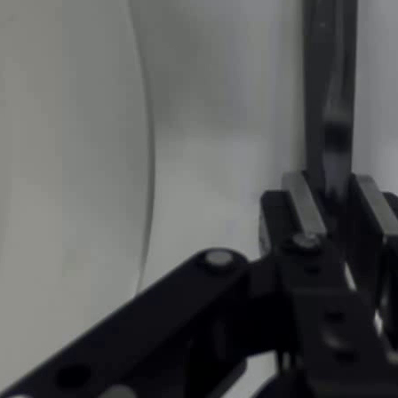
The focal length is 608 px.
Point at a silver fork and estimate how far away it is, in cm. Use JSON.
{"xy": [330, 1], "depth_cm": 15.8}
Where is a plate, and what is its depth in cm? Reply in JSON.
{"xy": [67, 45], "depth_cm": 15.0}
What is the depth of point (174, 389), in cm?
10.0
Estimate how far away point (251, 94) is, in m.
0.166
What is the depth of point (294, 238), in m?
0.125
